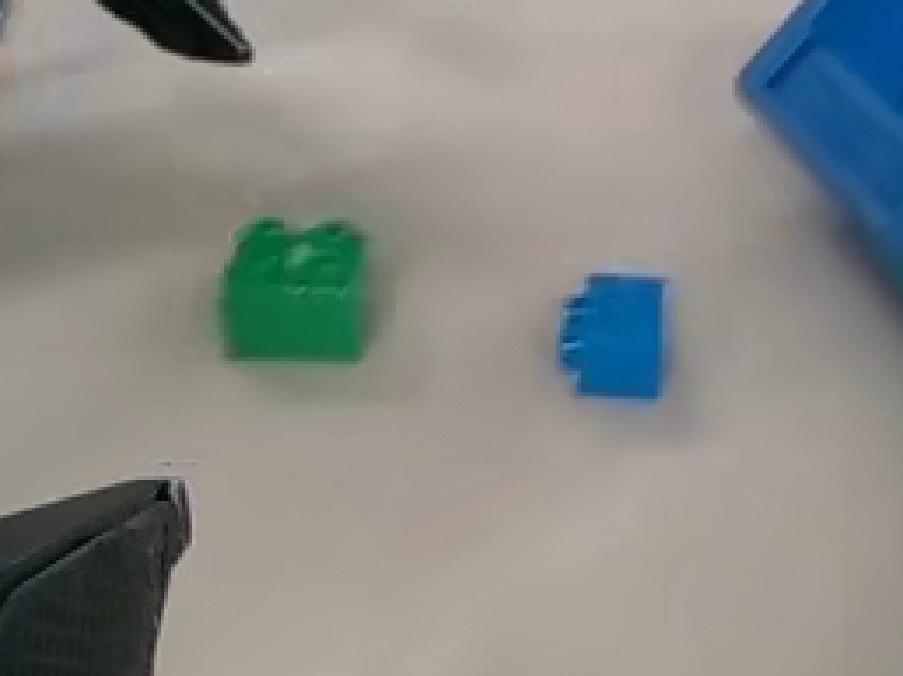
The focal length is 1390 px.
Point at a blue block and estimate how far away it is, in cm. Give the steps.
Pixel: (614, 320)
Edge pixels: (561, 336), (663, 336)
Size in pixels = 663 - 561 = 102 px
Physical size ≈ 2.4 cm
Distance from the camera = focal length * physical size / size in pixels = 1390 * 2.4 / 102 = 32.7 cm
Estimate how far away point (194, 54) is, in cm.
36.6
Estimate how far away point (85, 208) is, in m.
0.369
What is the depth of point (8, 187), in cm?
37.6
